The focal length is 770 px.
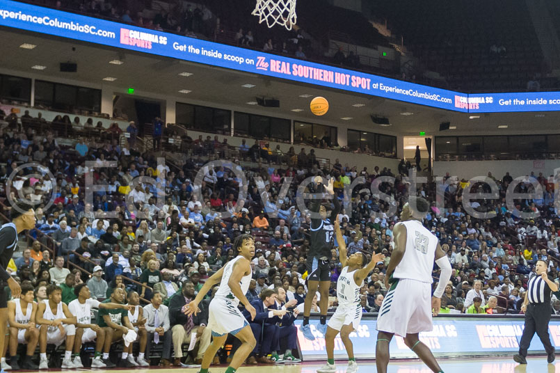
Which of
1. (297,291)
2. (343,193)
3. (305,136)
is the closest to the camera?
(297,291)

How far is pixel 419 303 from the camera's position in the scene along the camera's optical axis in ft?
25.0

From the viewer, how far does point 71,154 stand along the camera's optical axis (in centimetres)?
2318

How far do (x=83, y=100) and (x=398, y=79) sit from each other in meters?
12.4

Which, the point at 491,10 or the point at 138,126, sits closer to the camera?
the point at 138,126

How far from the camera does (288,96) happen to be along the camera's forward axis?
31.2 m

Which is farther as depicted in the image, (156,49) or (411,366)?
(156,49)

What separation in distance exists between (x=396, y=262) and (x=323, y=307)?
19.3 feet

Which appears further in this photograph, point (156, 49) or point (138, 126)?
point (138, 126)

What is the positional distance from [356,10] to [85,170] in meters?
20.2

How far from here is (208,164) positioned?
86.1 feet

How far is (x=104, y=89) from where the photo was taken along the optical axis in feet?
95.7

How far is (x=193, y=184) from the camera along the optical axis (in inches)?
973

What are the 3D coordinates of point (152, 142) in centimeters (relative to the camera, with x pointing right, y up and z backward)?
(-465, 160, -2786)

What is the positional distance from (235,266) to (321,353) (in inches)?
252

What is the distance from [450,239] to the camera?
27.2 m

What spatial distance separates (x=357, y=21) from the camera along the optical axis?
120 feet

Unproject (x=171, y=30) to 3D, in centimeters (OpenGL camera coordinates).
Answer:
(-358, 516, -2534)

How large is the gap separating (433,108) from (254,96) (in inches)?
302

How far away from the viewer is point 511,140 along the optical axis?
127 feet

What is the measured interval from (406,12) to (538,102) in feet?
29.2

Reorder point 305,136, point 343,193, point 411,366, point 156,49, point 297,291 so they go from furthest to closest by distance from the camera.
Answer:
point 305,136
point 343,193
point 156,49
point 297,291
point 411,366

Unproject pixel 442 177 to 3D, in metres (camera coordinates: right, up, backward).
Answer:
(7.93, 0.46, -37.22)
